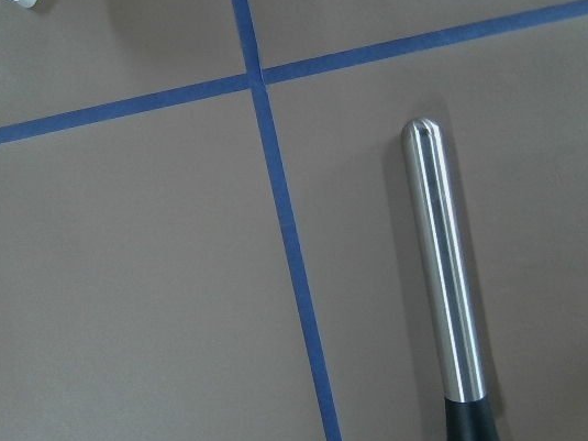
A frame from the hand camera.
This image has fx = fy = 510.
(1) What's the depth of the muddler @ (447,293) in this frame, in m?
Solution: The muddler @ (447,293) sits about 0.316 m away.
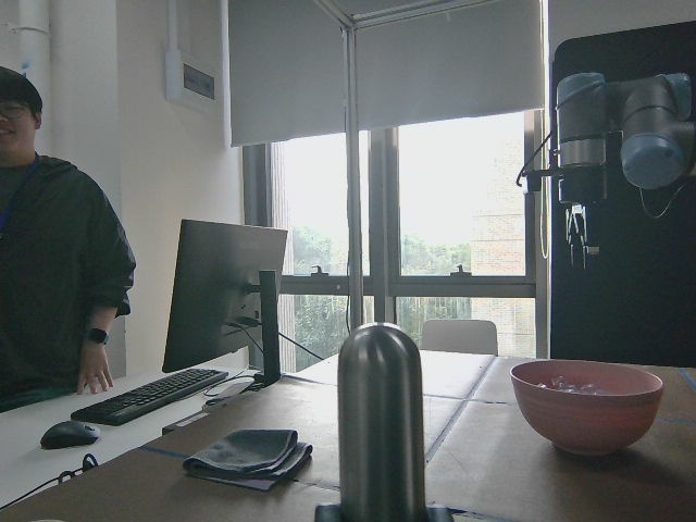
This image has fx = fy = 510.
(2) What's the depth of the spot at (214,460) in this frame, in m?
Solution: The spot at (214,460) sits about 0.655 m away.
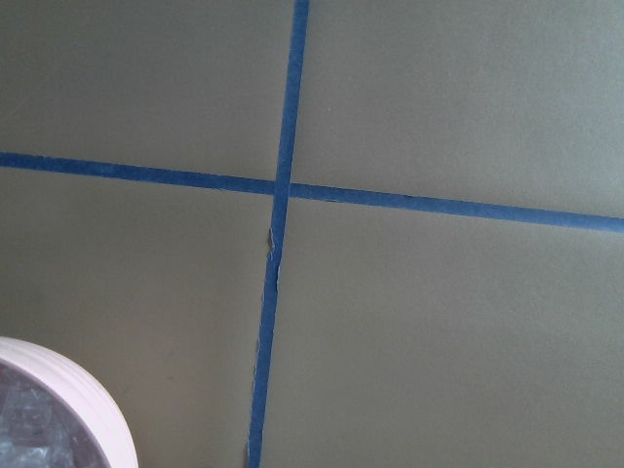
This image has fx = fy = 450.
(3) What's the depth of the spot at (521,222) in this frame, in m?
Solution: The spot at (521,222) sits about 0.320 m away.
